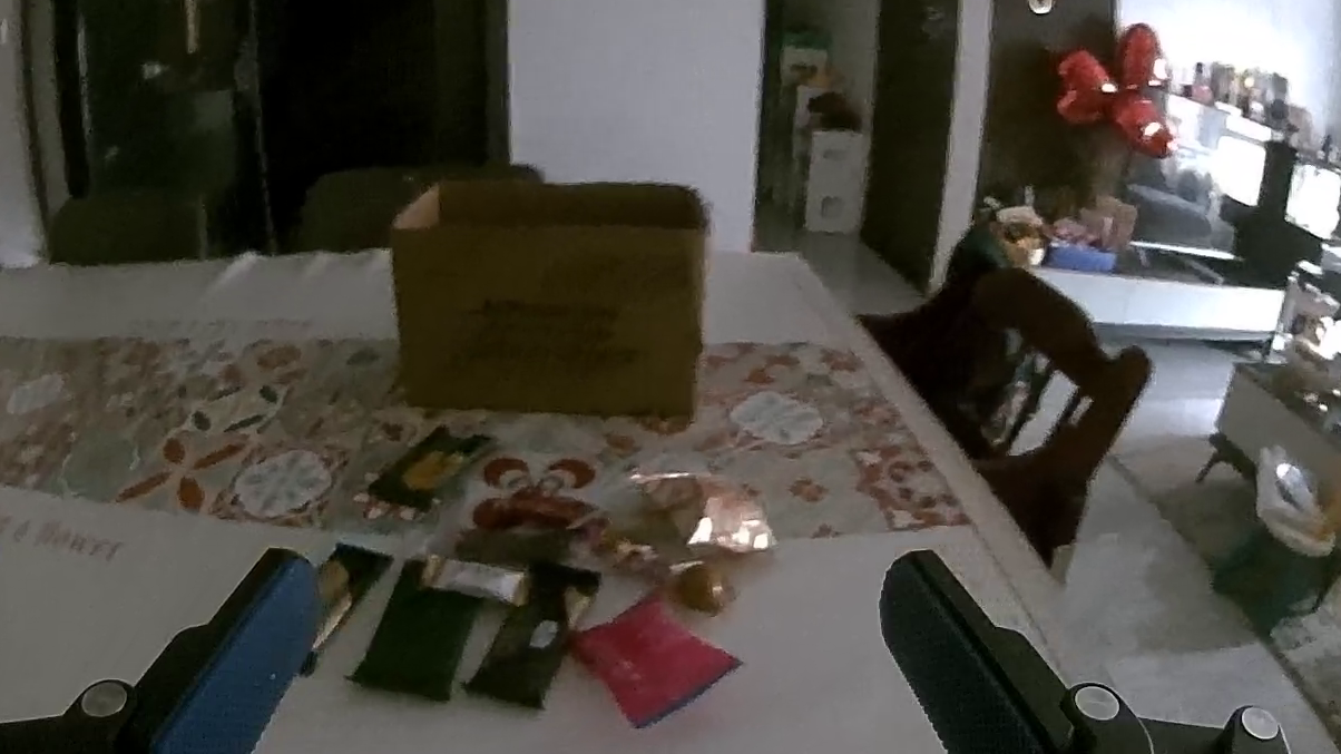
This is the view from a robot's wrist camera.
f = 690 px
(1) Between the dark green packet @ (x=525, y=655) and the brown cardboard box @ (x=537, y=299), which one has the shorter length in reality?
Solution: The dark green packet
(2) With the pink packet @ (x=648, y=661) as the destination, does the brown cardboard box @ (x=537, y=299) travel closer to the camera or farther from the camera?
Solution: Closer
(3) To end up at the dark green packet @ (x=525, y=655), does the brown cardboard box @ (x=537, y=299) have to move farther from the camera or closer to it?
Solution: Closer
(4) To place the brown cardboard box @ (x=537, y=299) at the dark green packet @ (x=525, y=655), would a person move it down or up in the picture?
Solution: Down
